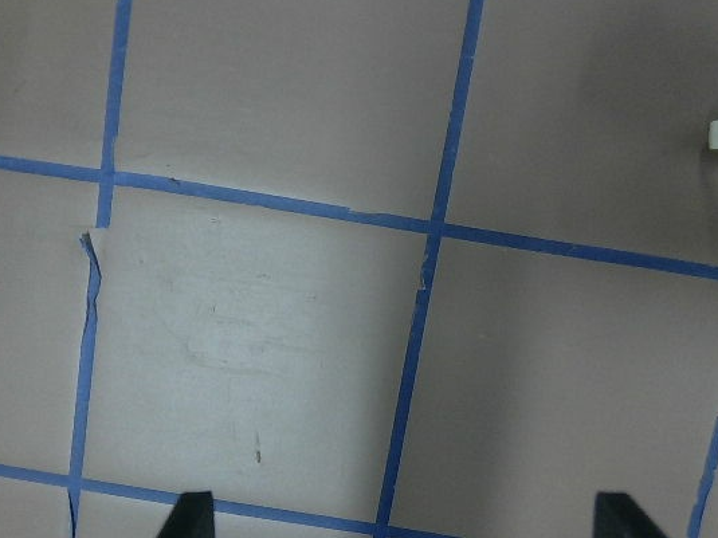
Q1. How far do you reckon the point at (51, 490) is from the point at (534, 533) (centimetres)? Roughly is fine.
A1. About 38 cm.

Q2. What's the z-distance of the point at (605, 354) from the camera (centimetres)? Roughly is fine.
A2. It's roughly 46 cm from the lens.

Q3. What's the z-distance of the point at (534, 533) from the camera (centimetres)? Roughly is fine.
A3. About 48 cm from the camera.

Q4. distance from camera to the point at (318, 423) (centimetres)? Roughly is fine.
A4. Somewhere near 47 cm.

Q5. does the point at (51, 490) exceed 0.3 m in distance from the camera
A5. Yes

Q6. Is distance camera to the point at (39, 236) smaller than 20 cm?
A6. No

